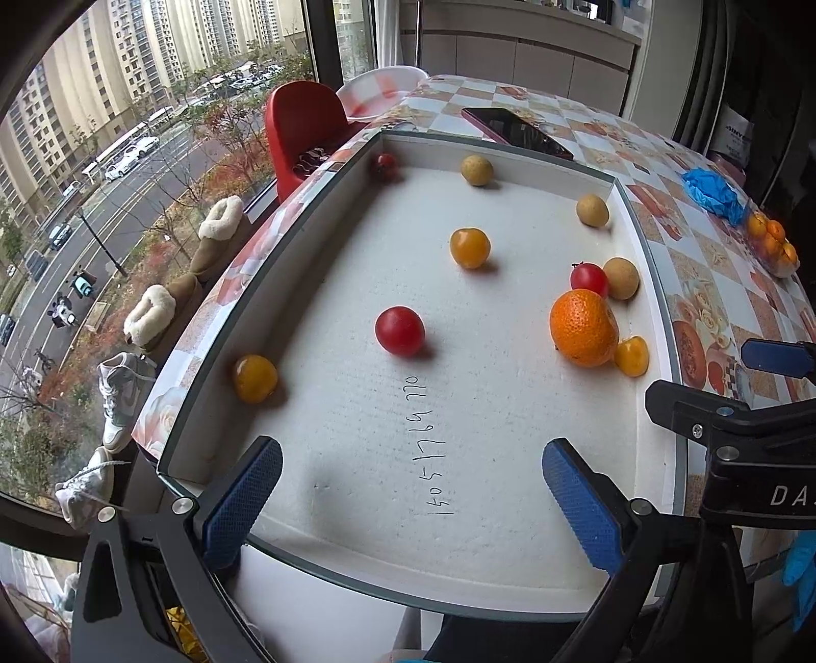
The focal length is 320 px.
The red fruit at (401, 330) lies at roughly 138 mm from the camera.
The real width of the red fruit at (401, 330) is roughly 23 mm.
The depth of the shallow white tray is 116 mm.
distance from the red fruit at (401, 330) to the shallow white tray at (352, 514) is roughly 82 mm
